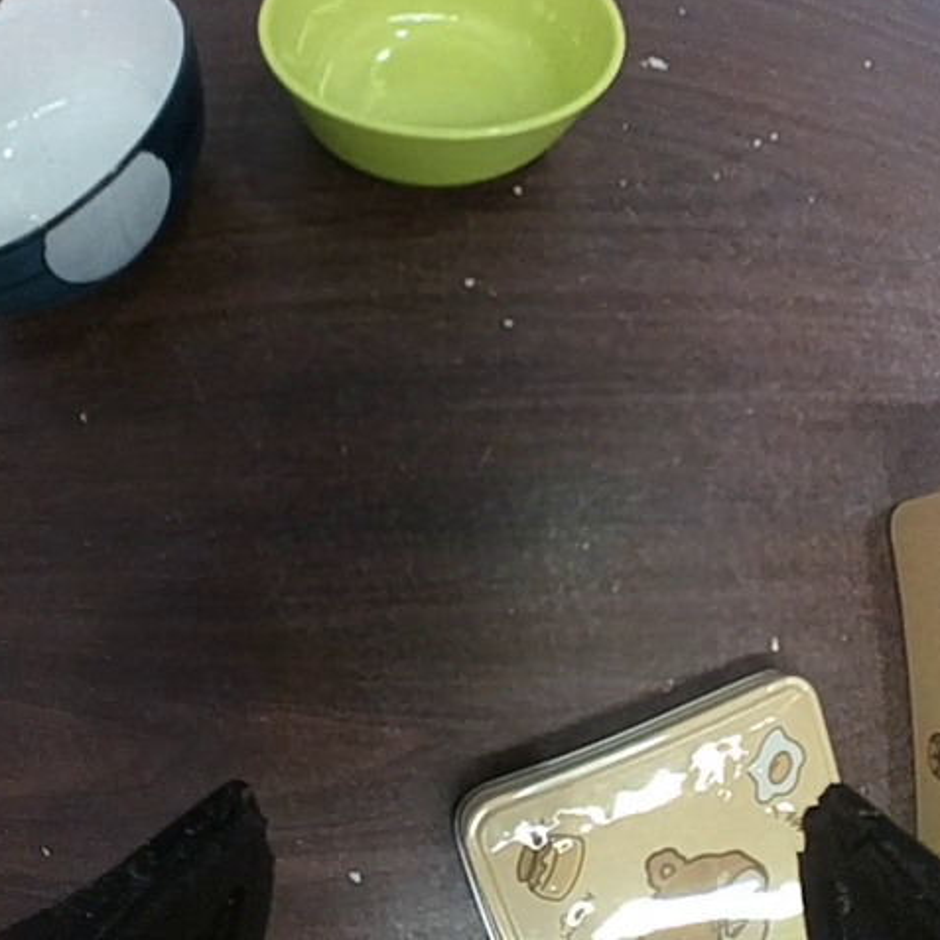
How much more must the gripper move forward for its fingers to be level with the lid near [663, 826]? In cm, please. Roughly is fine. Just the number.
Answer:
5
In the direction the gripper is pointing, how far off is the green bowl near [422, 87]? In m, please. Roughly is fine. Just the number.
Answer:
0.18
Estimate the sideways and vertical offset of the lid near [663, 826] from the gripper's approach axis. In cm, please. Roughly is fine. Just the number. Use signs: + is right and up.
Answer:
[4, -7]
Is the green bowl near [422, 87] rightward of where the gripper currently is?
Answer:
no
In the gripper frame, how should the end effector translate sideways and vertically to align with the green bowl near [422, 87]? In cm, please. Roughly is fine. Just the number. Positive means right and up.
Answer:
[-4, 13]
